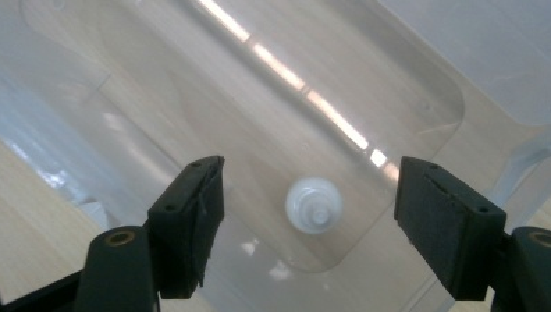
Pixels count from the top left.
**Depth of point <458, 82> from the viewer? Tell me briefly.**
The distance between the lens and point <458, 82> is 21.4 centimeters.

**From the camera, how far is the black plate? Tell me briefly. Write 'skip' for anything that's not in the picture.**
skip

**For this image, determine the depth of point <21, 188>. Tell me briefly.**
Looking through the camera, point <21, 188> is about 22.4 centimeters away.

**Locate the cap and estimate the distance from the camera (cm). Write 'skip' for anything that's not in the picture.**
<315, 204>, 21.6 centimeters

